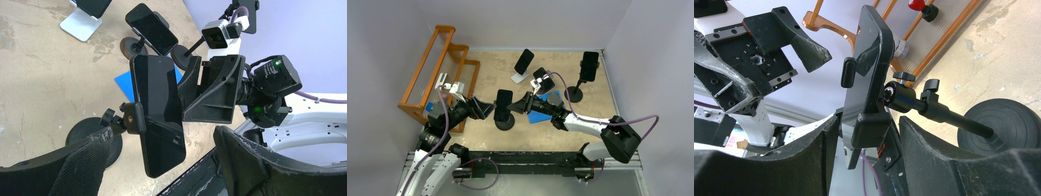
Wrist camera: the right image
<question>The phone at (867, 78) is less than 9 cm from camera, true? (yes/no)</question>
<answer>No.</answer>
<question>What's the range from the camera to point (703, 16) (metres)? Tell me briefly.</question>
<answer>Seen from the camera, point (703, 16) lies at a depth of 0.217 m.</answer>
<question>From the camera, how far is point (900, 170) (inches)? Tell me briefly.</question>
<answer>In camera coordinates, point (900, 170) has a depth of 16.1 in.</answer>
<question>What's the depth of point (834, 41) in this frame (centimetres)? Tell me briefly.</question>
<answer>Looking through the camera, point (834, 41) is about 61.0 cm away.</answer>
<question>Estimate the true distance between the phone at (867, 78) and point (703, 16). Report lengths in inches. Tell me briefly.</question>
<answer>Measured in 3D, the distance from the phone at (867, 78) to point (703, 16) is 9.6 in.</answer>
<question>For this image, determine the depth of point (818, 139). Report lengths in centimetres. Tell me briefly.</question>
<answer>Looking through the camera, point (818, 139) is about 9.4 cm away.</answer>
